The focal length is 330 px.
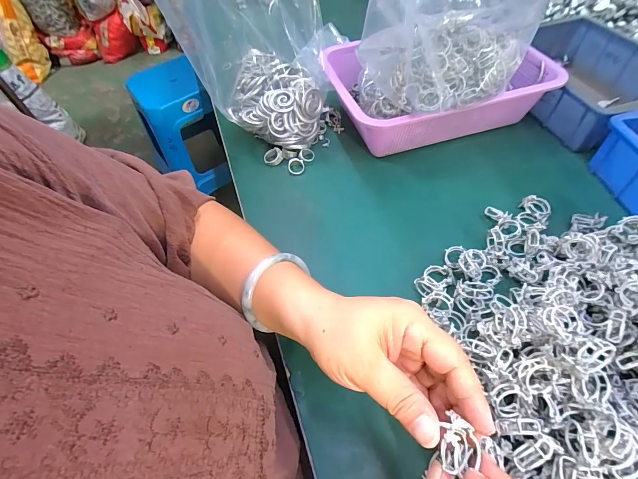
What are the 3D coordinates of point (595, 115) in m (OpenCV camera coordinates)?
(0.355, -0.159, 0.425)

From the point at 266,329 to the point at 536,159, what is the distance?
442 millimetres

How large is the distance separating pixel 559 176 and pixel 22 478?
1.863ft

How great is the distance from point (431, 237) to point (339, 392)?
21.7 centimetres

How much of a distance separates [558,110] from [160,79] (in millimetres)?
1184

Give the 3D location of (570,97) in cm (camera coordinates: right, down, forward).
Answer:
(34.2, -19.4, 45.1)

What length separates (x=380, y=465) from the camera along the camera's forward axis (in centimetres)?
27.0

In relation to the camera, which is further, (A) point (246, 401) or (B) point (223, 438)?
(A) point (246, 401)

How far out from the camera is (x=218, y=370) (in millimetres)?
197

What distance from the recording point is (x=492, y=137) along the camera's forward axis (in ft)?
1.647

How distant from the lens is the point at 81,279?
16.4cm

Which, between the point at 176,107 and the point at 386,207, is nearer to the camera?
the point at 386,207

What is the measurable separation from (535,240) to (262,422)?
1.061ft

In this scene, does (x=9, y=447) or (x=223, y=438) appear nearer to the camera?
(x=9, y=447)

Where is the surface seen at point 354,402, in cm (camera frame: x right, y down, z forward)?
(3.2, 14.5, 29.7)

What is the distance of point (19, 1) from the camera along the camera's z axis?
1.921m

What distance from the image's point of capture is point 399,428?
28.2 centimetres

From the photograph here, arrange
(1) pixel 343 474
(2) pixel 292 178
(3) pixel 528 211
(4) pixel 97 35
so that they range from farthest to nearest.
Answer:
(4) pixel 97 35
(2) pixel 292 178
(3) pixel 528 211
(1) pixel 343 474

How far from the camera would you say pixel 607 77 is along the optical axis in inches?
21.63

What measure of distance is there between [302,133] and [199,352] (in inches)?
14.32

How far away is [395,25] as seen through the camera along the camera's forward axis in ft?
1.266

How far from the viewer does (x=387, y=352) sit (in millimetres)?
204

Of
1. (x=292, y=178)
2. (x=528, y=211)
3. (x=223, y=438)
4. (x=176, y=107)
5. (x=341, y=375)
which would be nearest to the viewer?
(x=223, y=438)
